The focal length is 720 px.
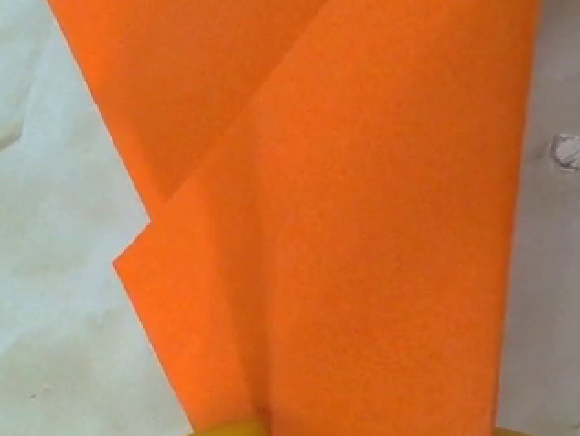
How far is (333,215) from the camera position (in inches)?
3.47

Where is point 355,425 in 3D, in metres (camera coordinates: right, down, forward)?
(0.009, 0.026, 0.092)

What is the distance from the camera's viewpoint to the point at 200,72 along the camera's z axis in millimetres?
121

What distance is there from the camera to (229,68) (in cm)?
11.6

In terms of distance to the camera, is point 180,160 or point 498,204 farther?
point 180,160

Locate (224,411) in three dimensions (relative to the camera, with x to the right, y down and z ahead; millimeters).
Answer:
(-10, 29, 111)

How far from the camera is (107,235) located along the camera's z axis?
13.8 centimetres

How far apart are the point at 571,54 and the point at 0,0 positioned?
11.1 centimetres

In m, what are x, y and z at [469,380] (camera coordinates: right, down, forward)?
(0.021, 0.019, 0.082)

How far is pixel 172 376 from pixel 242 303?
0.03 metres

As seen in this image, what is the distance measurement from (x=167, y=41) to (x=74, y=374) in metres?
0.06

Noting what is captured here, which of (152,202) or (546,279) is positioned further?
(152,202)

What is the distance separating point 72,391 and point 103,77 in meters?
0.06

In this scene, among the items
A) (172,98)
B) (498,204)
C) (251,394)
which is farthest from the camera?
(172,98)

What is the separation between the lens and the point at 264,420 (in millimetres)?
102

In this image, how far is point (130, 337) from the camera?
5.33 inches

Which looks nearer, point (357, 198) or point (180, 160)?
point (357, 198)

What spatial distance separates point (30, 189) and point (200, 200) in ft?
0.17

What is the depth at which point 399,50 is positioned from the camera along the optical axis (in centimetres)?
7.9

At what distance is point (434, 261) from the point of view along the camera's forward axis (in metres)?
0.08

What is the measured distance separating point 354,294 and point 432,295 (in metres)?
0.01

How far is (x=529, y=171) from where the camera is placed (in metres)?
0.11

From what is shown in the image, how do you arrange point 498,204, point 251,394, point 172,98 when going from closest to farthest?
point 498,204 → point 251,394 → point 172,98
